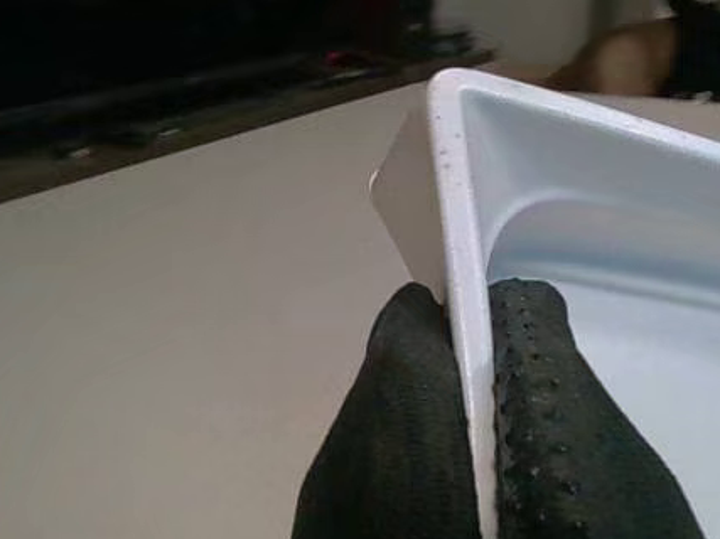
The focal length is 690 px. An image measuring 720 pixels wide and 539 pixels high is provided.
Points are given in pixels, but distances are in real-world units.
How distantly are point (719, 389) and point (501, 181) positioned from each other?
71 millimetres

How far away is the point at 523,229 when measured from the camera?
0.119 metres

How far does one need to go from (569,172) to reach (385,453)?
6.6cm

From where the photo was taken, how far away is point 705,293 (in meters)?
0.141

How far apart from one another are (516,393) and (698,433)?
86 millimetres

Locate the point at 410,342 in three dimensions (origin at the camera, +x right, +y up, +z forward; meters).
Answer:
(0.006, -0.008, 0.075)

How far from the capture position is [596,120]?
10.2 centimetres

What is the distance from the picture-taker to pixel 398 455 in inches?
2.43

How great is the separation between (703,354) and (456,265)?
0.278 ft

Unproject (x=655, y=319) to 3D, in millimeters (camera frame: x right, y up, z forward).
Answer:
(60, -10, 137)

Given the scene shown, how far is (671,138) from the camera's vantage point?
0.108m

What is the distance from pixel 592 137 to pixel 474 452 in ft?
0.189

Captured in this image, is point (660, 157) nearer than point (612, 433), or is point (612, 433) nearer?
point (612, 433)

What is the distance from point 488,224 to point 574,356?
0.138 ft

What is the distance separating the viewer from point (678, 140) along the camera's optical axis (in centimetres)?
10.8

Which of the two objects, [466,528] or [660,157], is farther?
[660,157]

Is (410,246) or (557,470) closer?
(557,470)

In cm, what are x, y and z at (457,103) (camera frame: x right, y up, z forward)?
(1.3, 2.2, 9.3)

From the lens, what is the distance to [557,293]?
93 mm

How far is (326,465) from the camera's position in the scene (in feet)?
0.213

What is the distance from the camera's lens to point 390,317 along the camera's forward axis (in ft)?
0.268
